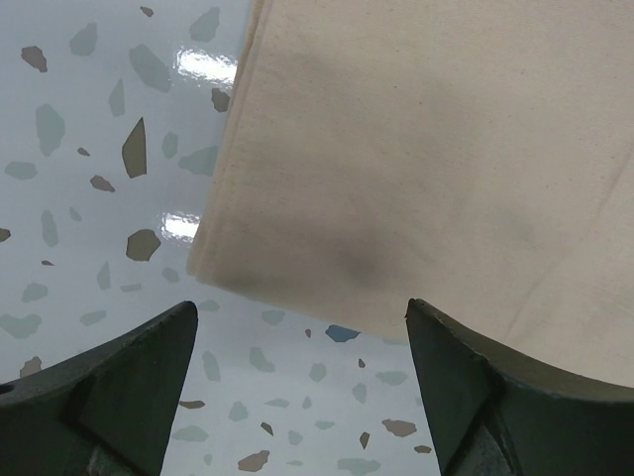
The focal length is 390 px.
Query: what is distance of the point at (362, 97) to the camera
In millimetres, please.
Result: 166 mm.
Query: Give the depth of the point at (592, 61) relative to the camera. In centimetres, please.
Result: 16.2 cm.
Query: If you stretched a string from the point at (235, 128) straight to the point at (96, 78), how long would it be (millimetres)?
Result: 62 mm.
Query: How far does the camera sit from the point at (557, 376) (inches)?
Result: 3.0 in.
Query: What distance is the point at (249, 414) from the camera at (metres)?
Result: 0.219 m.
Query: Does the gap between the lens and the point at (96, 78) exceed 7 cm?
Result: Yep.
